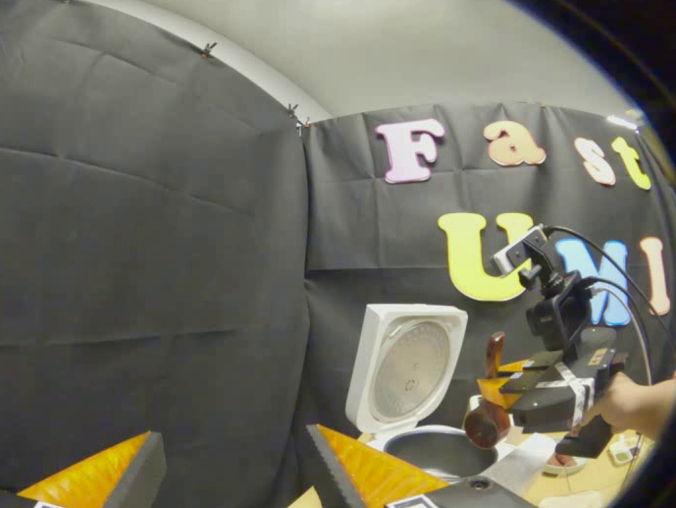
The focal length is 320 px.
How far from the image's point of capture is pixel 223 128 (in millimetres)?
952

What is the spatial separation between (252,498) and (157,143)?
1443 mm

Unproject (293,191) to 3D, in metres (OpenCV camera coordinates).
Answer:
(-0.179, -0.312, 1.344)

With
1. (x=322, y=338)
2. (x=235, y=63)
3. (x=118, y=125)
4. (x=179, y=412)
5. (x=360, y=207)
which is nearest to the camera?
(x=118, y=125)

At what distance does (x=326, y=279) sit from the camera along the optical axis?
4.162 feet

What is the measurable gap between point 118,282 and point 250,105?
1000mm

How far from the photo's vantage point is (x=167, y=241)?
681 millimetres

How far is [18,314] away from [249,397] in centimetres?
78.3

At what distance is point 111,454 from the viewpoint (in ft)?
0.258

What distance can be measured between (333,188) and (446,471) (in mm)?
1258

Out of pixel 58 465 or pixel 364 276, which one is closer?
pixel 58 465

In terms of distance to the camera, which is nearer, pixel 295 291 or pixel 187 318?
pixel 187 318

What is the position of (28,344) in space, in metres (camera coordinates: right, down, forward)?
(-0.525, 0.168, 0.322)

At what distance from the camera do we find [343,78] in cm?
278.5

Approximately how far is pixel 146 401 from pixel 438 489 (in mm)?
741

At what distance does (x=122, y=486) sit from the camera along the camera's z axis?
0.195ft

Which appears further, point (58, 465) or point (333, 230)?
point (333, 230)

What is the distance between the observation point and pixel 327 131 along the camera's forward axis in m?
1.521

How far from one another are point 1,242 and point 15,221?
51 mm

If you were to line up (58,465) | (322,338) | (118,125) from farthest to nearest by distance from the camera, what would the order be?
(322,338), (118,125), (58,465)

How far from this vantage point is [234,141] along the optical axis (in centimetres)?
100.3

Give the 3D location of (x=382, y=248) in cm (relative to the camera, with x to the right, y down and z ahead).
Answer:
(17.4, -2.9, 122.2)

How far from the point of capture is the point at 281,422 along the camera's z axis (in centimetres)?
103.9
